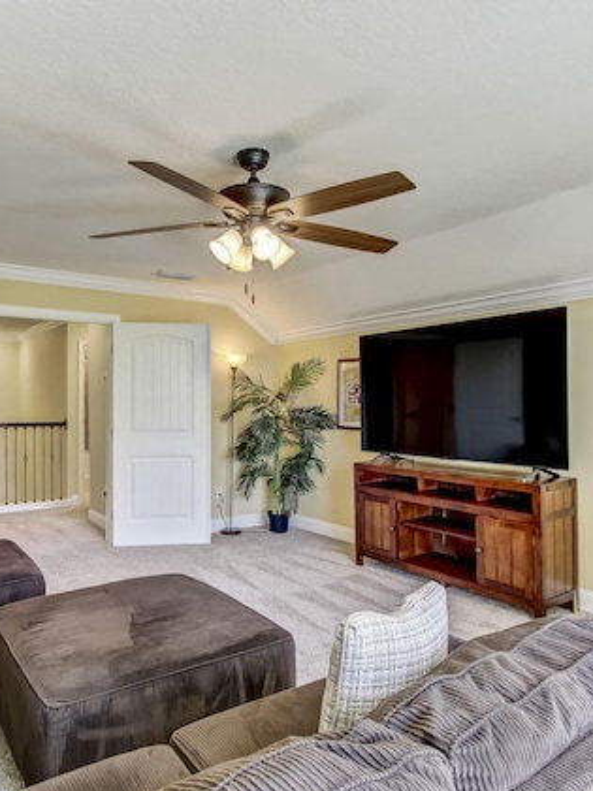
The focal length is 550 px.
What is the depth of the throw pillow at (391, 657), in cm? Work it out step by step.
Edge pixels: (442, 584), (319, 732)
True size ≈ 38.5 cm
Size in pixels = √((442 − 319)² + (732 − 584)²) = 192 px
Depth = focal length × true size / size in pixels = 550 × 38.5 / 192 = 110.3 cm
